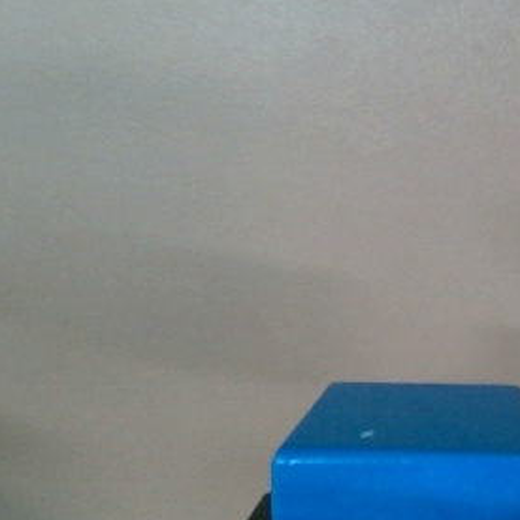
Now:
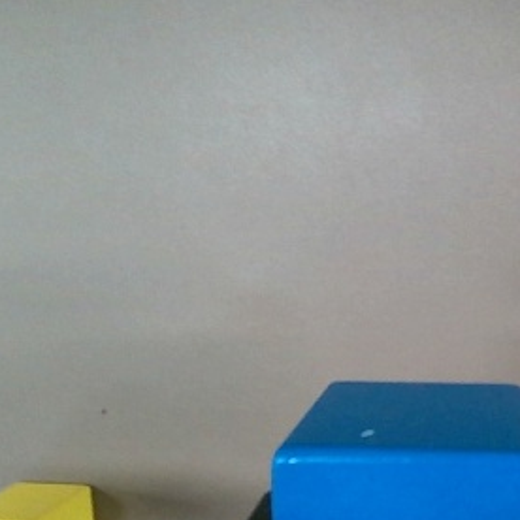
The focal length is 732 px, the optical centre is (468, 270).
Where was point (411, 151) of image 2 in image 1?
[107, 22]
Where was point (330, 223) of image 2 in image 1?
[9, 89]
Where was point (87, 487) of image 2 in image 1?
out of view
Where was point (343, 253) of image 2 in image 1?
[21, 128]
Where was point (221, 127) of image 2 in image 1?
out of view
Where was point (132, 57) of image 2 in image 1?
out of view
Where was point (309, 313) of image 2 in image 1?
out of view
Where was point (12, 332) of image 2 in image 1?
out of view
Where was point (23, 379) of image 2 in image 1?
out of view
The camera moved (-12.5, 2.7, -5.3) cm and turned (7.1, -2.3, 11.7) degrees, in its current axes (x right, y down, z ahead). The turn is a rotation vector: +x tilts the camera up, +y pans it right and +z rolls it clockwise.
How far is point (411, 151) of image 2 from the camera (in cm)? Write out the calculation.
In image 1: (107, 22)
Lens distortion: small
Corrected for the turn = (107, 22) rotated by (-7.1, 2.3, -11.7) degrees = (120, 193)
Shift in x = 120 - 411 = -291 px
Pixels from centre = 120 - 468 = -348 px
Depth = (focal length * move right - pixels from centre * move ahead) / shift = (732 * (-12.5) - (-348) * (-5.3)) / (-291) = (-9150 - 1844.4) / (-291) = -10994.4 / (-291) = 37.8 cm
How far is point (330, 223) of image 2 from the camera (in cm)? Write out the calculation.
In image 1: (9, 89)
Lens distortion: too large to triangulate
Depth: about 38.4 cm
